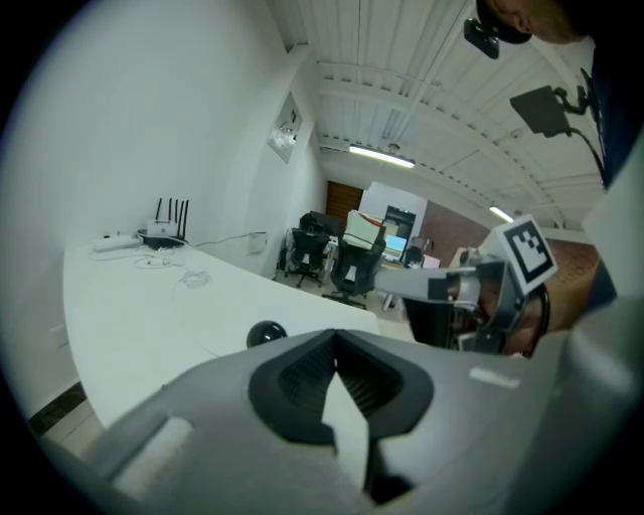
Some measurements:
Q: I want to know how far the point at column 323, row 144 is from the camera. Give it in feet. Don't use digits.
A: nine feet
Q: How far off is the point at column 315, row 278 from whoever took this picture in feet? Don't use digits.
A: eight feet
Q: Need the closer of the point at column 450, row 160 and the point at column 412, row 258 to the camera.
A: the point at column 450, row 160
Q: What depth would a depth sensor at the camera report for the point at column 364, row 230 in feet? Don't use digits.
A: four feet
